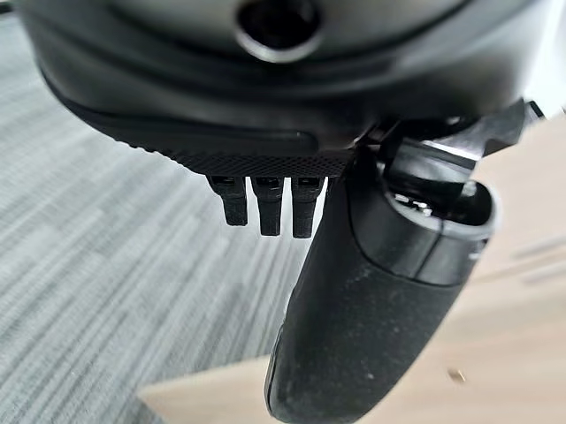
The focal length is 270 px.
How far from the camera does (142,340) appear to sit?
577 mm

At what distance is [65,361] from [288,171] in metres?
0.642

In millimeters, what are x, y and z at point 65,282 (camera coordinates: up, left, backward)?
(-119, 463, -537)

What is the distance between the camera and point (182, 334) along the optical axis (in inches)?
24.96

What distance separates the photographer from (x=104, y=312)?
557 mm

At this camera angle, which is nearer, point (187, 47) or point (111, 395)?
point (187, 47)

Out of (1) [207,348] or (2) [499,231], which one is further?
(1) [207,348]

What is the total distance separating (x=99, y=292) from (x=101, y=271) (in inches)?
1.83

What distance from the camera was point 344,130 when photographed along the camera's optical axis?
53 mm

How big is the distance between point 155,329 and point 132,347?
5.5 cm

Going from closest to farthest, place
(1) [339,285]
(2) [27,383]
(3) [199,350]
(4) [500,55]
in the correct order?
1. (4) [500,55]
2. (1) [339,285]
3. (2) [27,383]
4. (3) [199,350]

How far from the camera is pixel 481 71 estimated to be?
1.60 inches

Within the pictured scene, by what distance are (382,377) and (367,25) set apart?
0.073 m

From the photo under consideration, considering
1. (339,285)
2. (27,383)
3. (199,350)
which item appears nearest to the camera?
(339,285)

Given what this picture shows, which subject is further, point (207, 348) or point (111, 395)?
point (207, 348)

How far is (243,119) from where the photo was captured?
2.01 inches

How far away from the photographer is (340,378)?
67mm

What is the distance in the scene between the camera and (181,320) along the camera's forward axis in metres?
0.647

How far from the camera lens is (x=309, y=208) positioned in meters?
0.151

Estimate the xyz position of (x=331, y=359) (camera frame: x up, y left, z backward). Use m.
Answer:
(-0.033, -0.008, -0.065)

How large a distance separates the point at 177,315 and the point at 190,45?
70.7 cm

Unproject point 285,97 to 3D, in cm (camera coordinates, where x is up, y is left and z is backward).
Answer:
(2.2, 0.2, -4.8)

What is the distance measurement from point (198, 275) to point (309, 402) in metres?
0.718
